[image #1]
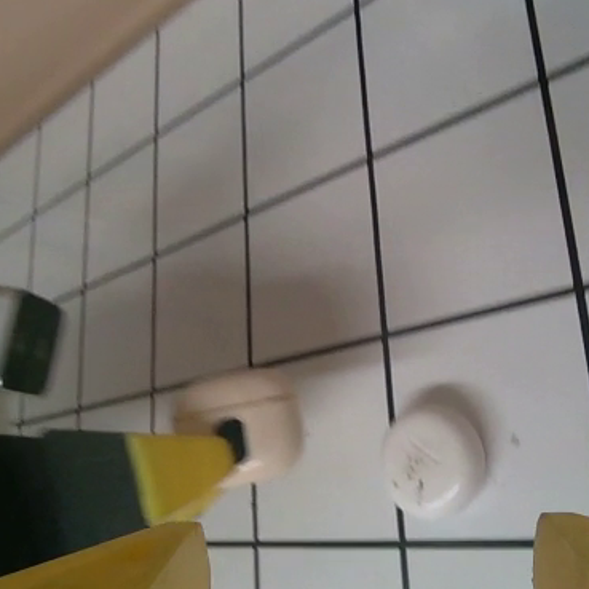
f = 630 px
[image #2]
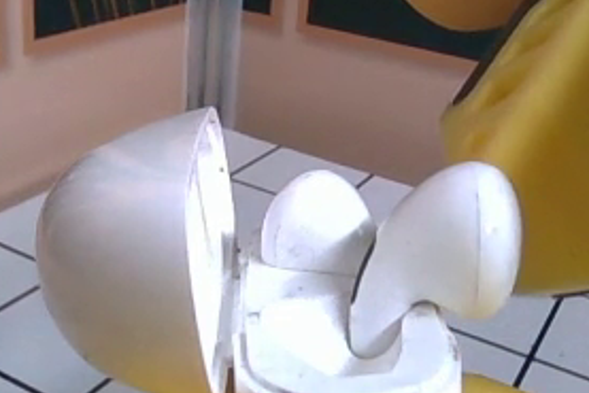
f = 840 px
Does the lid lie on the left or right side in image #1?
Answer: right
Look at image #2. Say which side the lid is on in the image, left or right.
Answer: left
